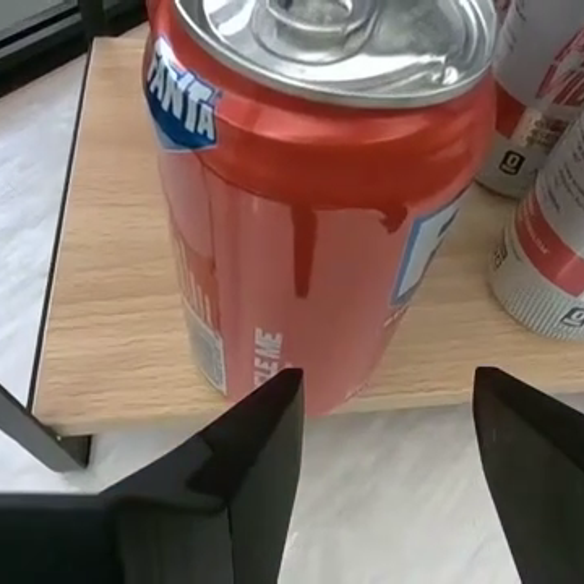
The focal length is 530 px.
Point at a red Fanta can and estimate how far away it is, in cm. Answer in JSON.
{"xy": [320, 98], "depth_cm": 7.4}
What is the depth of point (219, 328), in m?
0.126
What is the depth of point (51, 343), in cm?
17.0
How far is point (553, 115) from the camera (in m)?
0.200
